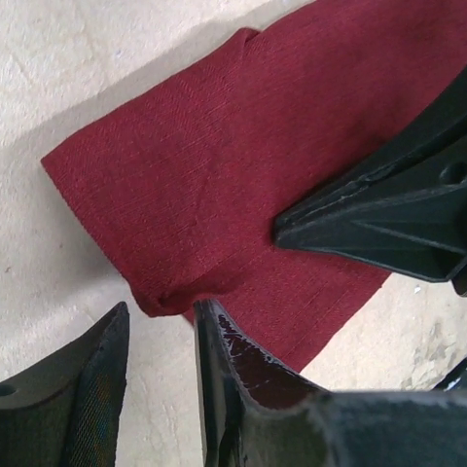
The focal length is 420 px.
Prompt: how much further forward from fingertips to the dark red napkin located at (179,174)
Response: approximately 50 mm

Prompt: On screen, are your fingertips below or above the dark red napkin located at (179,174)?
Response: below

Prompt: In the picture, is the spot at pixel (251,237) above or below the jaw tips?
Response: above

